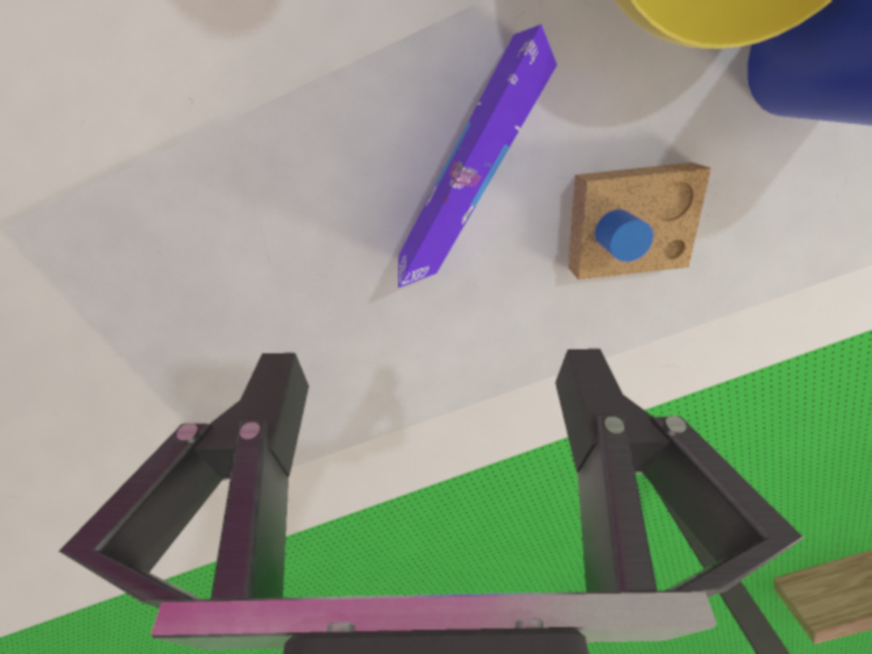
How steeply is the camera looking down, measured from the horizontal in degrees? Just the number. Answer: 60
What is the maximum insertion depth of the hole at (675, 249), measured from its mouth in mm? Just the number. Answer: 5
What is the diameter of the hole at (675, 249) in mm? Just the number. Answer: 13
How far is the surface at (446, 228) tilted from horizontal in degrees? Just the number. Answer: 61
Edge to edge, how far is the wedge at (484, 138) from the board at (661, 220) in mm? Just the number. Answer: 42
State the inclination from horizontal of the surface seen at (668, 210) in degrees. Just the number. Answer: 1
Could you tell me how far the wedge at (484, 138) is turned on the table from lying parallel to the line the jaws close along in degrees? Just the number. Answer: 61
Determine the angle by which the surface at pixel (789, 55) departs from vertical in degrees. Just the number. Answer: 0
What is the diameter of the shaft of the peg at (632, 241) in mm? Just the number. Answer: 23
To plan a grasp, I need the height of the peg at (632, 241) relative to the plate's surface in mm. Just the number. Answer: 22
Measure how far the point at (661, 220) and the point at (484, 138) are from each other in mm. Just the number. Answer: 122
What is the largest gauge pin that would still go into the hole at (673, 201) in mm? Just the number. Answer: 22
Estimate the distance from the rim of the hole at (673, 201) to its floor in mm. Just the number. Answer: 3
